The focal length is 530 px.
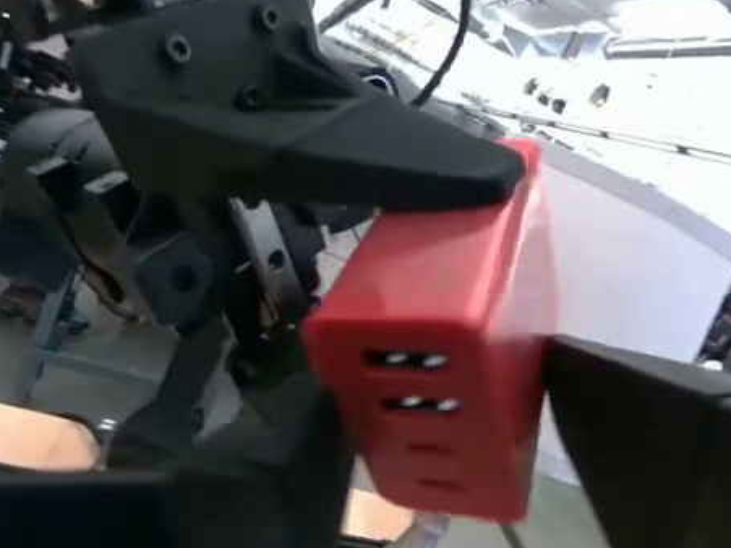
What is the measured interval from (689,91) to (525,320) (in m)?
4.835

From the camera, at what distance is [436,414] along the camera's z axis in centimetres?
7.8

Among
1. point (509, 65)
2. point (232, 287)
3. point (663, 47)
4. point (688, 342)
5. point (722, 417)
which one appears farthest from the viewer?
point (509, 65)

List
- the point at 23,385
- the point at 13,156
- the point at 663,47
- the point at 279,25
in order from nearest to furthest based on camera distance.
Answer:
the point at 279,25
the point at 13,156
the point at 23,385
the point at 663,47

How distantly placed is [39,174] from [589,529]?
3114mm

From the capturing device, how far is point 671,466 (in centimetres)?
6.0

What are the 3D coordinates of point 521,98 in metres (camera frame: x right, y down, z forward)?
(1.461, -1.647, 4.814)

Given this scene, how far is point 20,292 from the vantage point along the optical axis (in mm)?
2265

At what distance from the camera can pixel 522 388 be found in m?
0.084

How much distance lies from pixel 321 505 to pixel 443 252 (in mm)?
40

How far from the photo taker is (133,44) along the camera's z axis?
0.340 ft

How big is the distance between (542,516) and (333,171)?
9.621 ft

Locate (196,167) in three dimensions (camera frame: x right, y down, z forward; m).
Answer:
(-0.032, -0.020, 0.104)

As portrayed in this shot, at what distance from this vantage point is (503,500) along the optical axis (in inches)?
3.33

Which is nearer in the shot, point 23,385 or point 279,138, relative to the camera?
point 279,138

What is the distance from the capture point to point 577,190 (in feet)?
1.146

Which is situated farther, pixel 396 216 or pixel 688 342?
pixel 688 342

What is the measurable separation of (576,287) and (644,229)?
5.9cm

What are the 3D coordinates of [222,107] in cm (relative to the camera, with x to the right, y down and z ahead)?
(-3.1, -3.6, 11.7)

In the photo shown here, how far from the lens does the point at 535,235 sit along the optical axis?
0.091 meters

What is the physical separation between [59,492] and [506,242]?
6.2 centimetres

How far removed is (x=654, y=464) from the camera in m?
0.064
